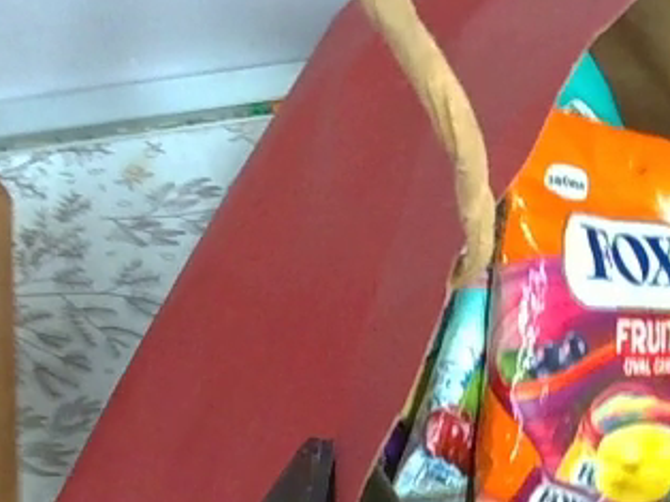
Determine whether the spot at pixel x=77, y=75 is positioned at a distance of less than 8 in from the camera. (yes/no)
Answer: no
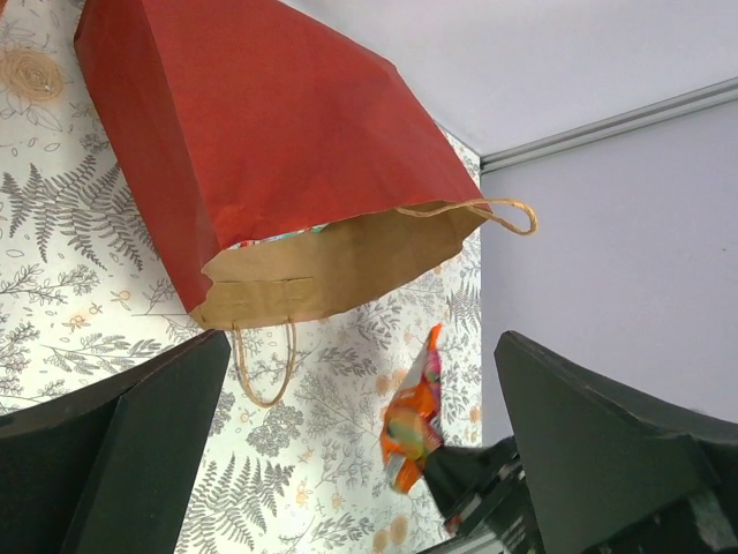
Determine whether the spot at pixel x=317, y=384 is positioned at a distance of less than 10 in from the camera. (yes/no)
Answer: no
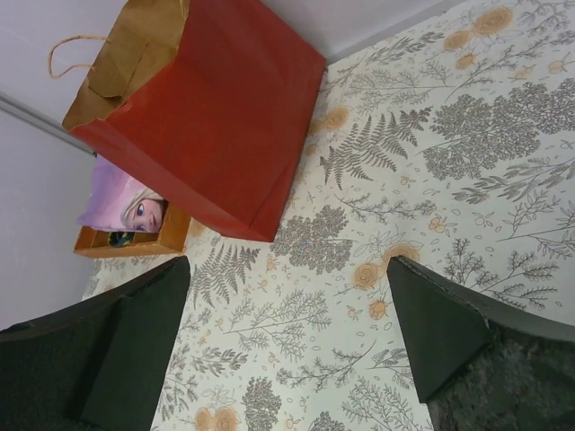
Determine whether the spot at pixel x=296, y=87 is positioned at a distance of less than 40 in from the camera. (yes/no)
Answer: yes
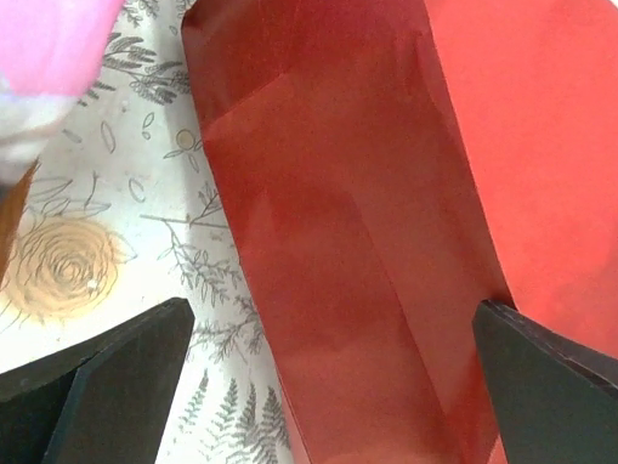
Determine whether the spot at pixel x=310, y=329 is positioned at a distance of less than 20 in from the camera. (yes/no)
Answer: yes
